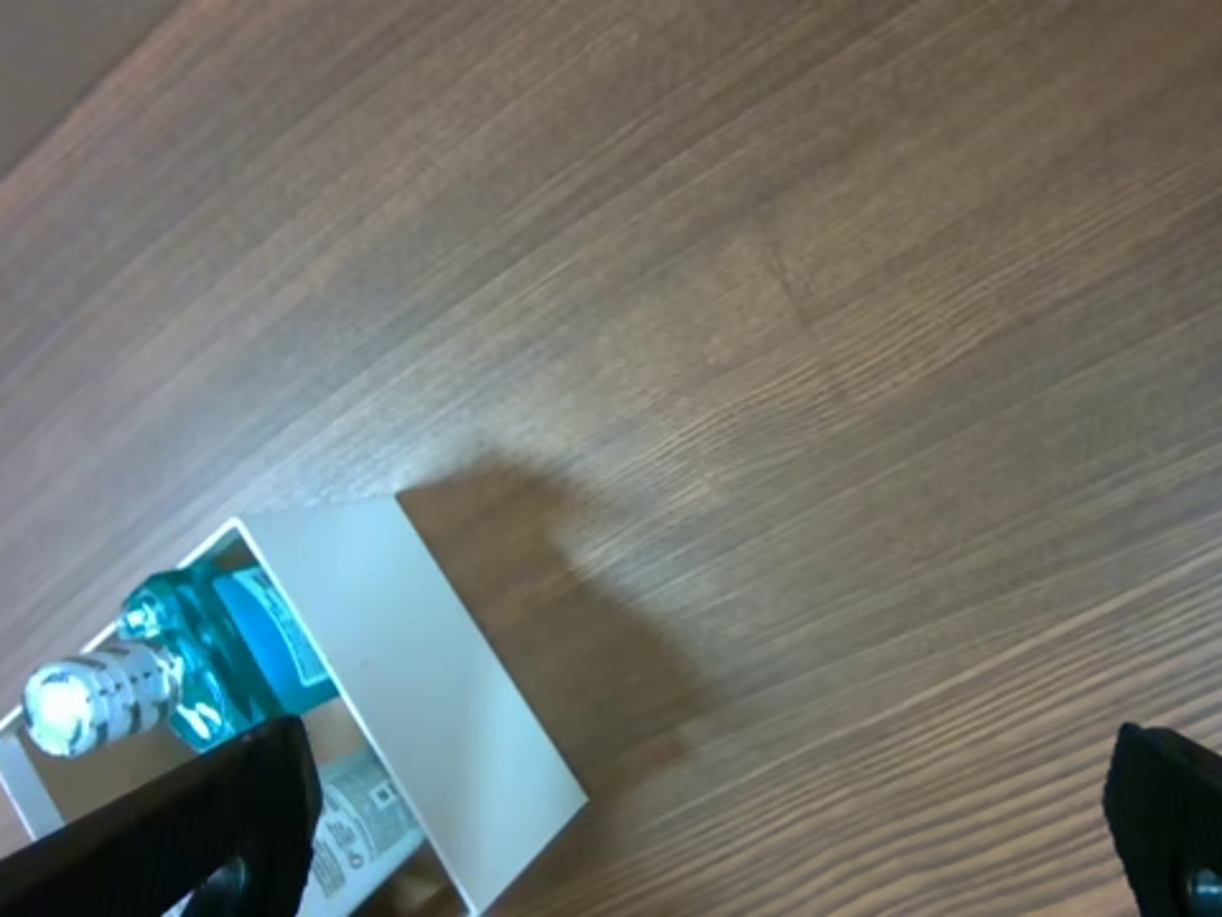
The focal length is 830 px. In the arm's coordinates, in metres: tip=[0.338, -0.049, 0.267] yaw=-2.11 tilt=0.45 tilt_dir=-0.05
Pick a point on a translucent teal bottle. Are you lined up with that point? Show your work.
Translucent teal bottle: pixel (207, 671)
Spot straight below the gripper: (877, 513)
Gap right in the image ≈ -0.235 m
Gap up in the image ≈ -0.052 m
Image right, in the arm's axes = (cos(yaw), sin(yaw)) = (cos(-2.11), sin(-2.11)) = (-0.513, -0.858)
Image up, in the arm's axes = (-sin(yaw), cos(yaw)) = (0.858, -0.513)
Move = gap right × image right + gap up × image up = -0.235 × (-0.513, -0.858) + (-0.052) × (0.858, -0.513) = (0.076, 0.228) m
Goal = tip + move = (0.338, -0.049) + (0.076, 0.228) = (0.414, 0.179) m
Distance to move = √(0.076² + 0.228²) = 0.240 m
Lined up (within 0.02 m)? 0.240 ≥ 0.02, so no
